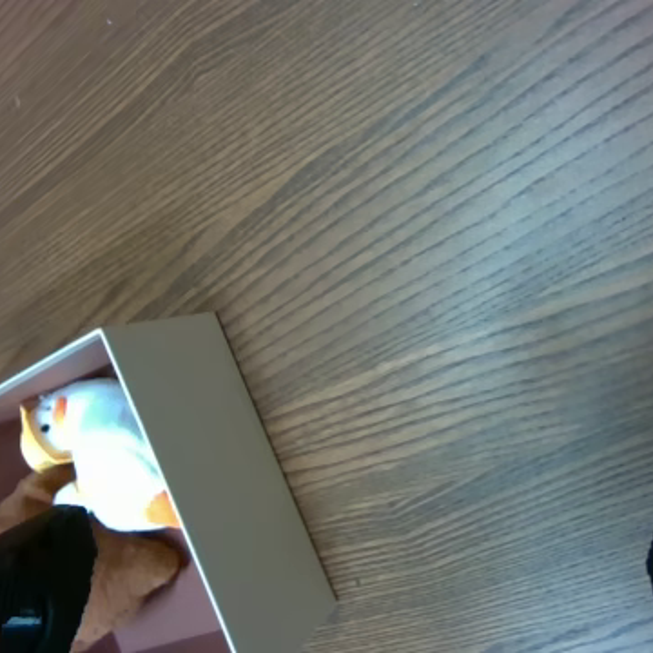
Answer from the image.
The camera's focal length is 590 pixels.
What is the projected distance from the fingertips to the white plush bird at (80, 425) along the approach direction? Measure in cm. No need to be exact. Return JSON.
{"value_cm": 21}
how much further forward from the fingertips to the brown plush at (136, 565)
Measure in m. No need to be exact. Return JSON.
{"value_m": 0.19}
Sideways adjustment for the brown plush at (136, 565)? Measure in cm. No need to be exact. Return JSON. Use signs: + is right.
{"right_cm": -14}
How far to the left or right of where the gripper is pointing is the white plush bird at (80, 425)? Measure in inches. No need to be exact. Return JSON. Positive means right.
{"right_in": -6}
